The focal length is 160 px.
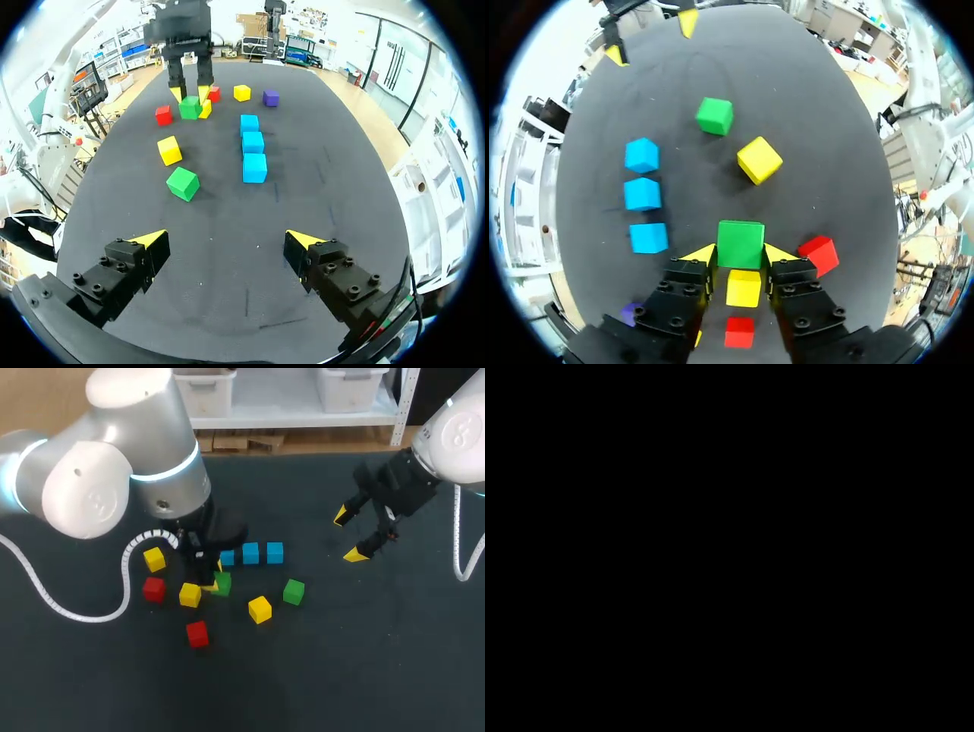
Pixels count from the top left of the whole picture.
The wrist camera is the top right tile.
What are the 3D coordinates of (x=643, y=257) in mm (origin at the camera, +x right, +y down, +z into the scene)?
(-120, 91, 160)

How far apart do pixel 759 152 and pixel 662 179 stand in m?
0.116

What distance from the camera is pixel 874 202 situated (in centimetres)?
16.0

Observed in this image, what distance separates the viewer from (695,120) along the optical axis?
0.187 meters

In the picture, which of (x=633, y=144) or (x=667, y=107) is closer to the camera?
(x=633, y=144)

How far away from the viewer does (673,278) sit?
6.3 centimetres

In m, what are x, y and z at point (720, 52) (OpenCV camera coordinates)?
(-0.034, -0.239, 0.213)

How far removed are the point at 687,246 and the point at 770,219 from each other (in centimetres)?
9.6

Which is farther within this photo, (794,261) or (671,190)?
(671,190)

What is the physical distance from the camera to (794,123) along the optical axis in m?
0.182

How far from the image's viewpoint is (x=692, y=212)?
0.168 m

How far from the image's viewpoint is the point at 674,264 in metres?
0.070

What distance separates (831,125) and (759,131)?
0.104m

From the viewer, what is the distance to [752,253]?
10.0 cm

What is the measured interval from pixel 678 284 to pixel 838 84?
330 mm

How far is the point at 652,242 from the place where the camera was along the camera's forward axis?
13.4 centimetres
